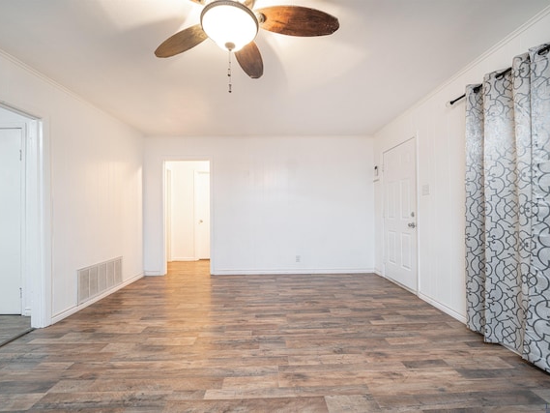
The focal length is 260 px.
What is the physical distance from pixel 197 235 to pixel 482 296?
5.34 meters

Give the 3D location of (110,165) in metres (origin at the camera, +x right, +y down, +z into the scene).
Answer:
(-2.27, -0.56, 3.62)

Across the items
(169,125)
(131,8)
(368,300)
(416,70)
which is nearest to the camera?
(131,8)

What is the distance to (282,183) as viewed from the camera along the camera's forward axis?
4.60 metres

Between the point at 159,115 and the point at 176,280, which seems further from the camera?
the point at 176,280

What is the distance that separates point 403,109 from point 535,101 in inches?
72.5

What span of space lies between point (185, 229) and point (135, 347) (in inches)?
161

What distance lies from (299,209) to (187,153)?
2218mm

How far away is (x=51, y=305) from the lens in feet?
8.62

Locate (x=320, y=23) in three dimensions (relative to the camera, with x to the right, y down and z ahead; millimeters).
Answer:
(262, -1043, 1466)

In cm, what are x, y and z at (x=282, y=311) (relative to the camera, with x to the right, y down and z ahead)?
(9, 117, 285)

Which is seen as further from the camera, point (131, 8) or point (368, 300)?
point (368, 300)

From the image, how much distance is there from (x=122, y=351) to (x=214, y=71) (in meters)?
2.54

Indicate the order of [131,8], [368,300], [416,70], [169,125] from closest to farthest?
[131,8], [416,70], [368,300], [169,125]

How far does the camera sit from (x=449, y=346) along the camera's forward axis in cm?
207

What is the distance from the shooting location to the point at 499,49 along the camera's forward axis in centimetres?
209

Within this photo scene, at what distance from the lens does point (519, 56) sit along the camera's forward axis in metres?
1.81

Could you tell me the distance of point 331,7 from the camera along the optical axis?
1669mm

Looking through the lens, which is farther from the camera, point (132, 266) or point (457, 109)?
point (132, 266)

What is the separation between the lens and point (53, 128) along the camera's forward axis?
8.80 ft

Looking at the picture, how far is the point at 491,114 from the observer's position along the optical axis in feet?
6.66

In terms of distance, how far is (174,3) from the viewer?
164 cm

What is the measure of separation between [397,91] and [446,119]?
0.60m
